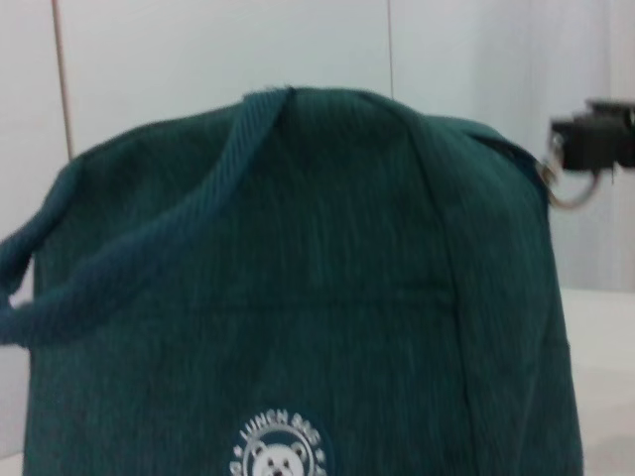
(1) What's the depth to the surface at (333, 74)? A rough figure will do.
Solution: roughly 60 cm
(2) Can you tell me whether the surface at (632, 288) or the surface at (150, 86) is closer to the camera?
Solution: the surface at (150, 86)
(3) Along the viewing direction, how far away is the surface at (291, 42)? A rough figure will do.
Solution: roughly 56 cm
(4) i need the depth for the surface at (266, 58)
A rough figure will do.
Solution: roughly 54 cm
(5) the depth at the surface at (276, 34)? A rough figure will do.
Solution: roughly 54 cm
